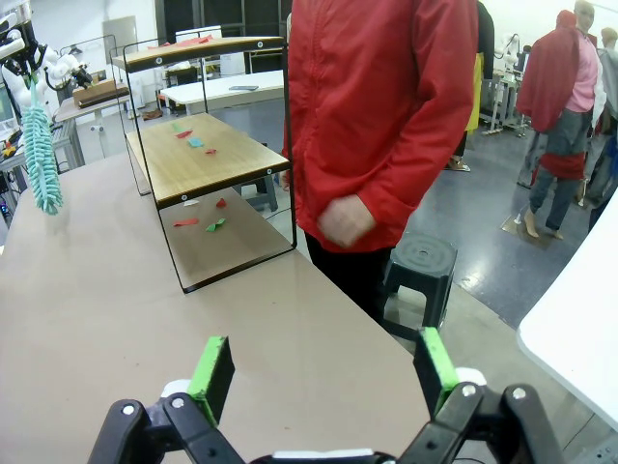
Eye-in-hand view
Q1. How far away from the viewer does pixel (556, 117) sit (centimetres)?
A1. The camera is 157.6 centimetres from pixel (556, 117).

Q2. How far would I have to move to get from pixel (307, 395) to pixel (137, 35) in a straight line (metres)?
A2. Just about 6.716 metres.

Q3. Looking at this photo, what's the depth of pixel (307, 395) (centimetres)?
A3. I'd say 37.5 centimetres.

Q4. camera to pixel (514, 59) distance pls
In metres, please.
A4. That's 3.412 metres.

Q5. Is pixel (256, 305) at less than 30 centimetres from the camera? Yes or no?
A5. no

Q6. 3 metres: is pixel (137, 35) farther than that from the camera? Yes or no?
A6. yes

